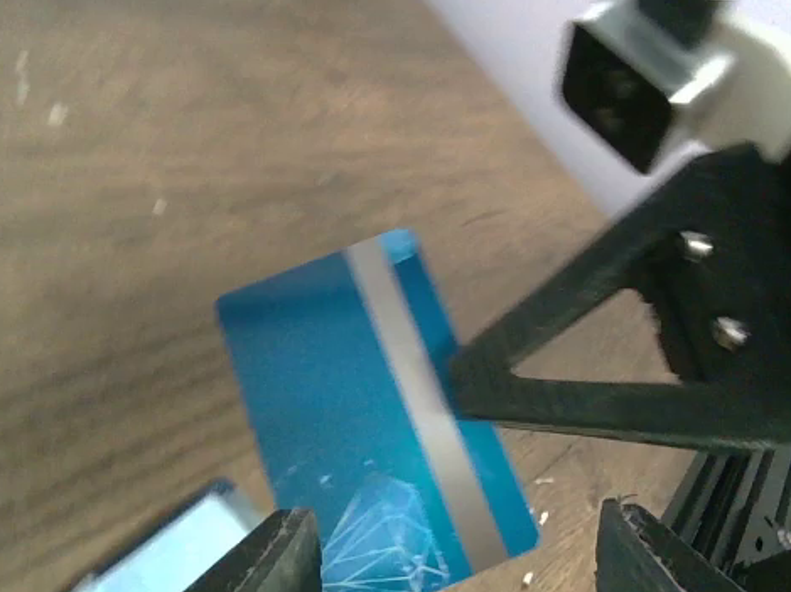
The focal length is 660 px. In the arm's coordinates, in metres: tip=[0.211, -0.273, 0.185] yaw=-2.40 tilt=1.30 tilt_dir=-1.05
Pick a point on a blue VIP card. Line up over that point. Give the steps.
Blue VIP card: at (341, 343)
Where the gripper would land: below the image
Error right in the image ≈ -0.004 m
Error up in the image ≈ 0.066 m
Image right, in the arm's axes = (cos(yaw), sin(yaw)) = (cos(-2.40), sin(-2.40)) = (-0.737, -0.675)
Image up, in the arm's axes = (-sin(yaw), cos(yaw)) = (0.675, -0.737)
Move = error right * image right + error up * image up = -0.004 * (-0.737, -0.675) + 0.066 * (0.675, -0.737) = (0.047, -0.046) m
New position = tip + move = (0.211, -0.273) + (0.047, -0.046) = (0.258, -0.319) m
Length of the move = sqrt(0.047^2 + (-0.046)^2) = 0.066 m
Lined up already (within 0.02 m)? 0.066 >= 0.02, so no
